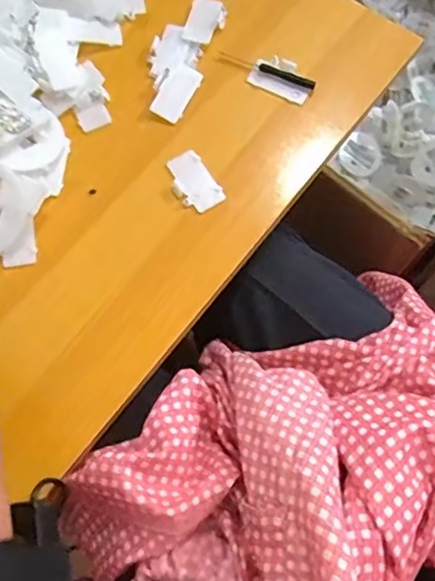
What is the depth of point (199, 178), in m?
0.42
